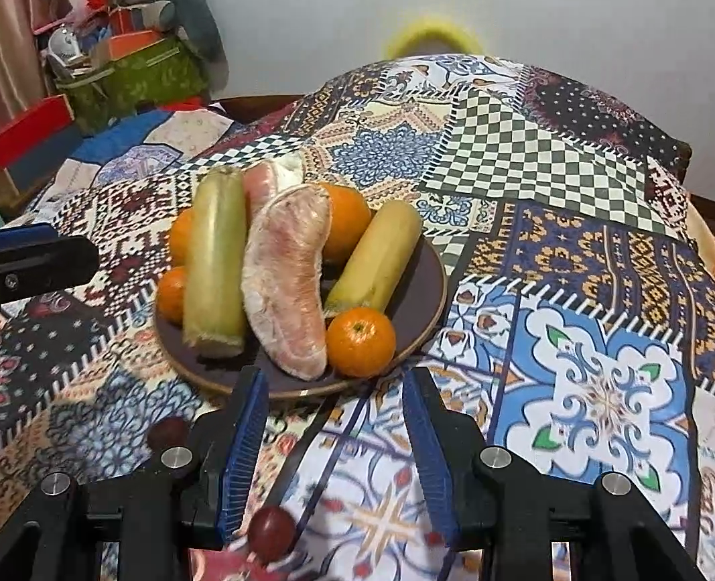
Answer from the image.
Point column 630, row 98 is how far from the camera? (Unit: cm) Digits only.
106.5

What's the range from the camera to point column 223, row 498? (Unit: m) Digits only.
0.067

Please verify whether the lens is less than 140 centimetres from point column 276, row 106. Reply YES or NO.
YES

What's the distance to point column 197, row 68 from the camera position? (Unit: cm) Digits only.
149.3

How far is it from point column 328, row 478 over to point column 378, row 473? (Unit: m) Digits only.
0.023

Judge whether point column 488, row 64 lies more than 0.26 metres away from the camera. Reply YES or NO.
YES

